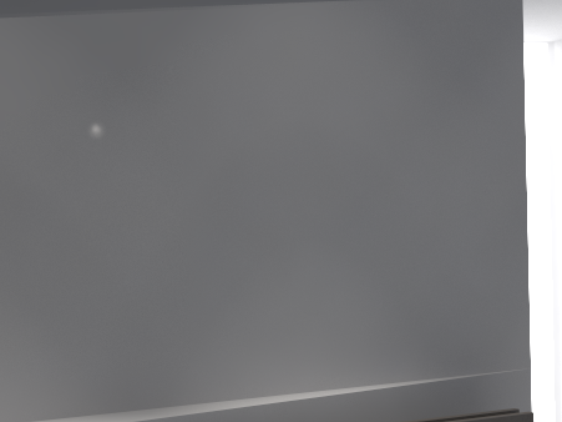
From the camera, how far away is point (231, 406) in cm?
275

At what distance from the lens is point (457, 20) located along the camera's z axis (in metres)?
3.15

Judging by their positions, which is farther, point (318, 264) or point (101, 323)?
point (318, 264)

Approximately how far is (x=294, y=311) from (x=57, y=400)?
67 cm

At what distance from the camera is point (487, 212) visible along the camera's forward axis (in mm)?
3179

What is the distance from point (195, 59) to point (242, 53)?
13 cm

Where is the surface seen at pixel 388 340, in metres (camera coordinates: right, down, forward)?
(0.29, 0.35, 3.04)

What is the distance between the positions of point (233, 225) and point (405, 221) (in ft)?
1.66

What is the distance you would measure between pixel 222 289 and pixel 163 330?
0.19m

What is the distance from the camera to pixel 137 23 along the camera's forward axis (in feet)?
9.02

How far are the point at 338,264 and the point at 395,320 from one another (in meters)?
0.23

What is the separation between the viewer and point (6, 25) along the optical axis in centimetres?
261

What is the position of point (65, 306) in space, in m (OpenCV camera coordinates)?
(-0.52, 0.23, 2.65)

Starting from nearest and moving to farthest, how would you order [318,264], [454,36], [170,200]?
1. [170,200]
2. [318,264]
3. [454,36]

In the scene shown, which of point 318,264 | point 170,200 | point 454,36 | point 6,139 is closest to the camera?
point 6,139

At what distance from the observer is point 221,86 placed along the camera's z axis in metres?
2.84

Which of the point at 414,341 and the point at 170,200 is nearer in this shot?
the point at 170,200

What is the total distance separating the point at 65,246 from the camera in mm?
2653

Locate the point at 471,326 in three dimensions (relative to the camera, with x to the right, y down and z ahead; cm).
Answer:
(53, 32, 315)

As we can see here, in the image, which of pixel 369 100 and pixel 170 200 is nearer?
pixel 170 200

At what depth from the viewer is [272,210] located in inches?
114

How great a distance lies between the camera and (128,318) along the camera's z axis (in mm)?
2719

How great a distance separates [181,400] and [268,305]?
1.11 feet
